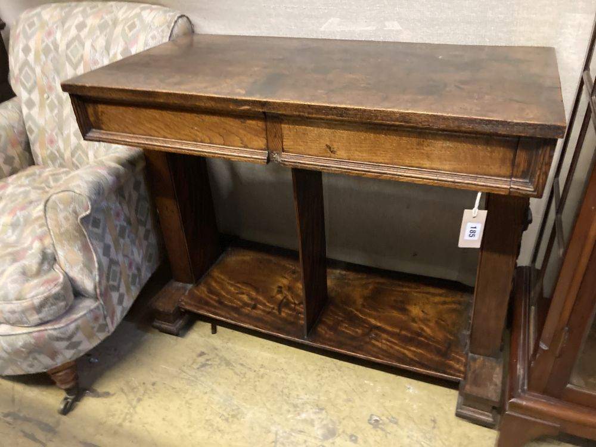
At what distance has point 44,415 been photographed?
125 centimetres

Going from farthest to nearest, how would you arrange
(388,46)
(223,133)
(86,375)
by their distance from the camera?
(86,375), (388,46), (223,133)

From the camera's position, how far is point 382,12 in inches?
45.5

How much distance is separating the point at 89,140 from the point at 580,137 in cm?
105

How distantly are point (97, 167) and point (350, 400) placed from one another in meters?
0.85

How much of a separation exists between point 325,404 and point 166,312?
52 centimetres

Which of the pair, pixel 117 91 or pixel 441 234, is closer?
pixel 117 91

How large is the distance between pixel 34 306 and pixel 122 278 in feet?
0.77

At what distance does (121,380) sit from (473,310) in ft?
3.05

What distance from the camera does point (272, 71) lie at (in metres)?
0.98

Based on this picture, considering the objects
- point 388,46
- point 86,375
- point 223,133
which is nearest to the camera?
point 223,133

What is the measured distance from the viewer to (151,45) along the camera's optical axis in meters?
1.28

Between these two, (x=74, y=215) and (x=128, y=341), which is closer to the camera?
(x=74, y=215)

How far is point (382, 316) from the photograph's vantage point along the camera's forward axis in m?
1.30

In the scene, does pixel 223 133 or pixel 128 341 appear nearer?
pixel 223 133

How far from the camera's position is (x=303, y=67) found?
1.00m

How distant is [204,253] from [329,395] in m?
0.55

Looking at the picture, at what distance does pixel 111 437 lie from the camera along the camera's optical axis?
118 cm

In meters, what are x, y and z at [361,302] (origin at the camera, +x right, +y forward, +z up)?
(0.18, 1.35, -0.22)

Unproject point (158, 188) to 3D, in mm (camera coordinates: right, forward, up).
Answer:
(-368, 1280, 92)

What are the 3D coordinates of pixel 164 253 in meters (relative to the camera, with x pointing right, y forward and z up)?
(-0.41, 1.50, -0.09)

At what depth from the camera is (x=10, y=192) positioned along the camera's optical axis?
138 centimetres

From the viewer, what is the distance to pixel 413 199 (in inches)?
53.6
